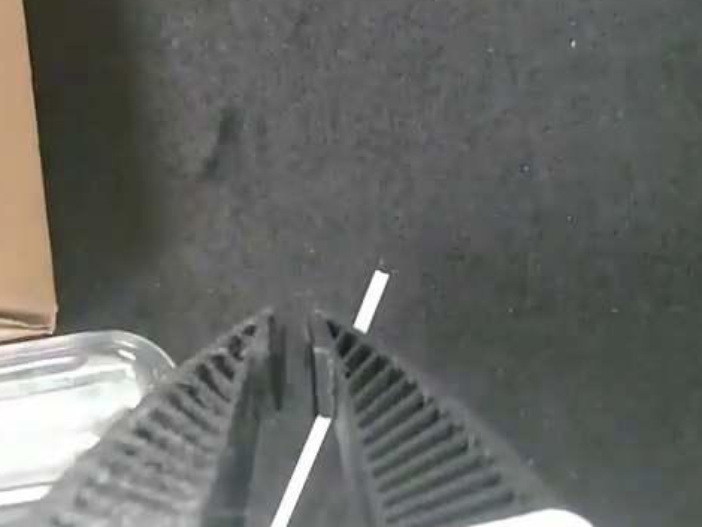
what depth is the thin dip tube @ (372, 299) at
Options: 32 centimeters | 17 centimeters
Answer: 17 centimeters
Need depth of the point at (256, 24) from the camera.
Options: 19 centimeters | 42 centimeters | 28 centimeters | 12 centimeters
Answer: 19 centimeters
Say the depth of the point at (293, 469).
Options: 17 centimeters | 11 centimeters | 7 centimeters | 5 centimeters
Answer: 17 centimeters
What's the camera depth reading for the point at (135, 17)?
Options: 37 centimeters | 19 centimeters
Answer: 19 centimeters
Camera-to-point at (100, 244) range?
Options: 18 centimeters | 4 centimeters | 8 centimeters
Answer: 18 centimeters
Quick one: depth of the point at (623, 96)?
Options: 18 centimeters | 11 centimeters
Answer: 18 centimeters
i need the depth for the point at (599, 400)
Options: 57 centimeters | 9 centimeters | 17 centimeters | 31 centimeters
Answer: 17 centimeters
